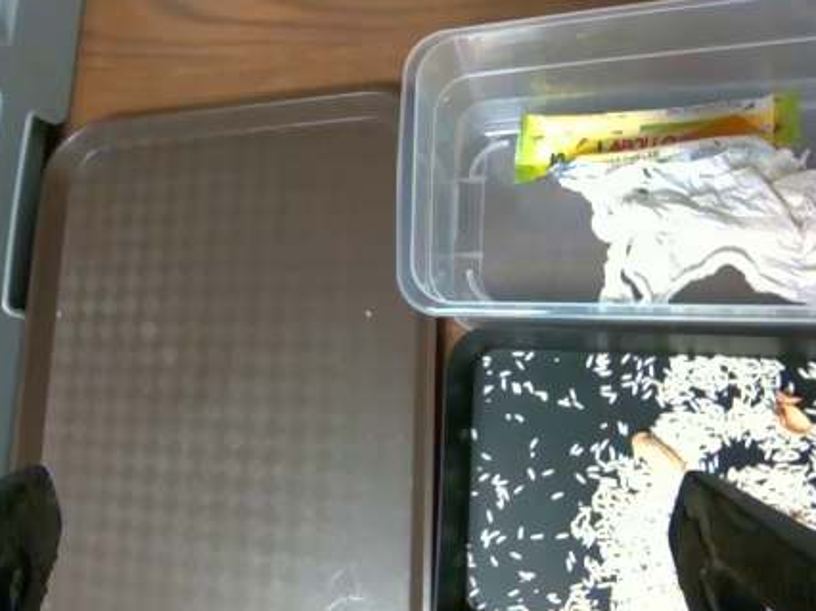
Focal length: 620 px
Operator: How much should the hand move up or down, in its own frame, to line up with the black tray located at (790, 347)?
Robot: For the arm to point straight at the black tray located at (790, 347), its up/down shift in the gripper's frame is 8.0 cm down.
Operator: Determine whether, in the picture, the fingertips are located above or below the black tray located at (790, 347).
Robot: The fingertips appear below the black tray located at (790, 347) in the picture.
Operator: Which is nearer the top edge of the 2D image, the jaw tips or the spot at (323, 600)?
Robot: The jaw tips are closer to the top edge than the spot at (323, 600).
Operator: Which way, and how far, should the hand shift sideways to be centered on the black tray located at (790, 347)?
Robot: With respect to the gripper tips, the lateral displacement of the black tray located at (790, 347) is 21.6 cm to the right.
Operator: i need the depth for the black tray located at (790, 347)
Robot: Looking through the camera, the black tray located at (790, 347) is about 30.8 cm away.
